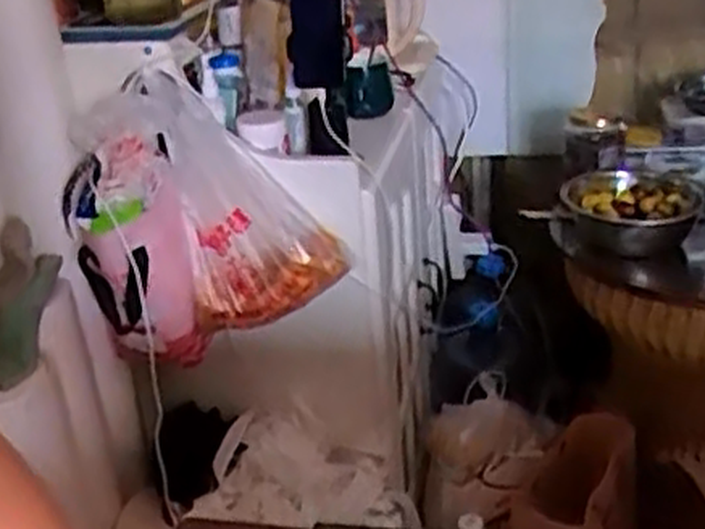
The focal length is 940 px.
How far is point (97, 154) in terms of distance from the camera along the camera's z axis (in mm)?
1195

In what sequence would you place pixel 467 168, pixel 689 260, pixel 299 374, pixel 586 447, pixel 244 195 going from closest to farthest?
pixel 244 195, pixel 299 374, pixel 586 447, pixel 689 260, pixel 467 168

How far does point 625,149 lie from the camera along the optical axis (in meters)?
1.709

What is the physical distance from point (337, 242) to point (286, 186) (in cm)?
12.9

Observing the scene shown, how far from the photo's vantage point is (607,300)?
61.81 inches

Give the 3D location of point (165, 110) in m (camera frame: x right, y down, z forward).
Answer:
(-0.250, -0.206, 1.263)

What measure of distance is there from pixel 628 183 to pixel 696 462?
519 millimetres

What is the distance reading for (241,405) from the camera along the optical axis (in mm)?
1421

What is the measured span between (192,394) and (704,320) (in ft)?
2.620

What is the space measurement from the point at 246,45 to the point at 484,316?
28.30 inches

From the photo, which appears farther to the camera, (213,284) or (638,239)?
(638,239)

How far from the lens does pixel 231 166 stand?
1.251 meters

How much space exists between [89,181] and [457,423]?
737 millimetres

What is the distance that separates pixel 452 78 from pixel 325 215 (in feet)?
2.582

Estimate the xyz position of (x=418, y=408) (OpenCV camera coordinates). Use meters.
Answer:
(0.112, 0.245, 1.591)

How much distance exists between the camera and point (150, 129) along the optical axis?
1263 millimetres

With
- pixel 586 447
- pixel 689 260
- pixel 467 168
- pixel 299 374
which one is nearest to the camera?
pixel 299 374

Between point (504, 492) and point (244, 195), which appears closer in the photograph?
point (244, 195)

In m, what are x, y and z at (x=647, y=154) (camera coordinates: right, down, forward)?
(0.535, -0.200, 1.689)

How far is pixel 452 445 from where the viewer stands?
1.562 meters

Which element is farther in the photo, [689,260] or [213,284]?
[689,260]

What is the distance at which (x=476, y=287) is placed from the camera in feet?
6.632

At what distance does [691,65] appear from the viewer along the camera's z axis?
1.713 m
